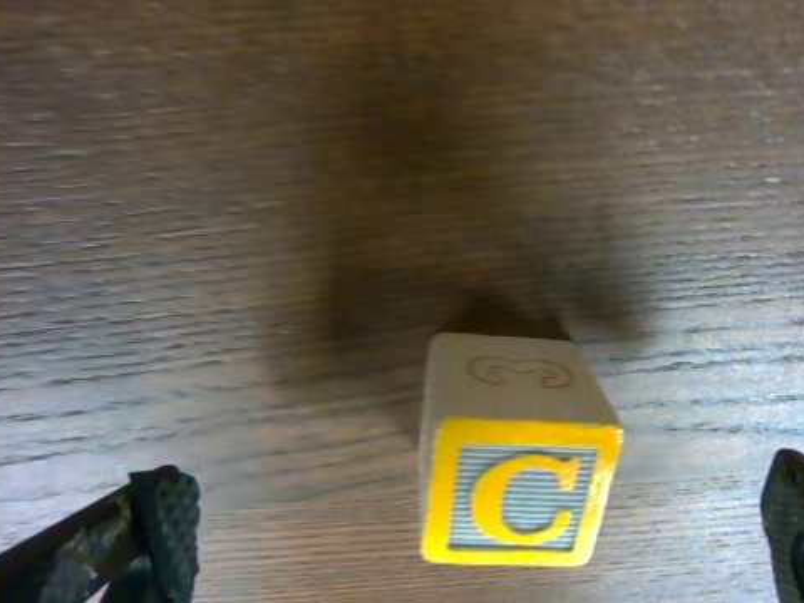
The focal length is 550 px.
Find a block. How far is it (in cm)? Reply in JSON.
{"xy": [520, 421], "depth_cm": 8.4}
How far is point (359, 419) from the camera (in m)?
0.117
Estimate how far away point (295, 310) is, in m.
0.106
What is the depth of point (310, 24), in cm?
8.8
